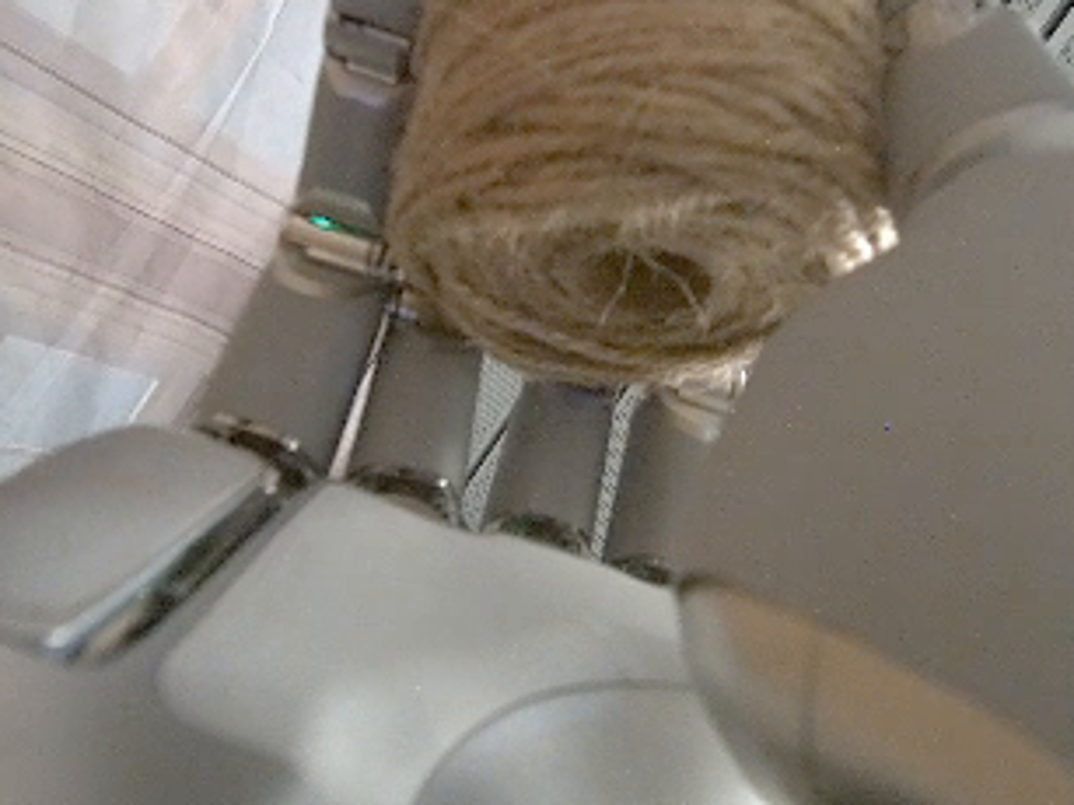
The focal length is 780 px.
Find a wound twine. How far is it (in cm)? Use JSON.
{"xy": [662, 12], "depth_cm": 8.4}
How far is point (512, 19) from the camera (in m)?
0.088
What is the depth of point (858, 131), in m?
0.089
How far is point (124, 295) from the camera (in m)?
0.580
